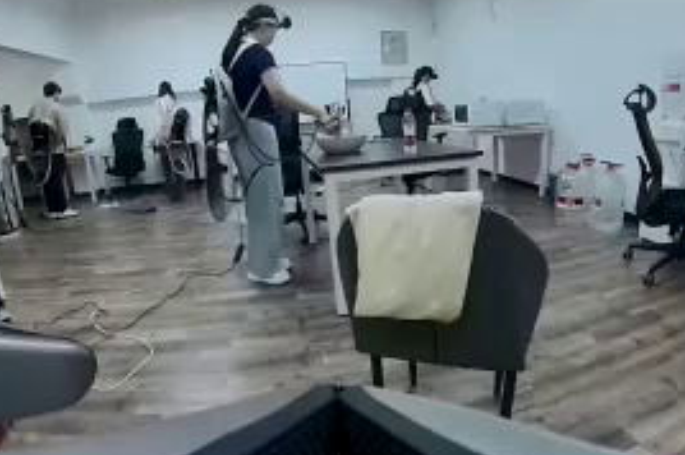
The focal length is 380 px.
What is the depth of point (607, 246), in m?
2.271
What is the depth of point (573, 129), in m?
3.159
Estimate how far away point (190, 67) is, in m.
4.989
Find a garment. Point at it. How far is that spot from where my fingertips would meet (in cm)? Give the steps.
Where the fingertips would meet: at (322, 381), depth ≈ 10.7 cm
Garment: at (256, 154), depth ≈ 202.1 cm
Forward = object depth - fingertip depth = 202.1 - 10.7 = 191.4 cm
Right of the fingertips ≈ -47.2 cm
Down from the fingertips ≈ -29.5 cm
Distance = sqrt(forward^2 + right^2 + down^2) = sqrt(191.4^2 + (-47.2)^2 + (-29.5)^2) = 199.3 cm
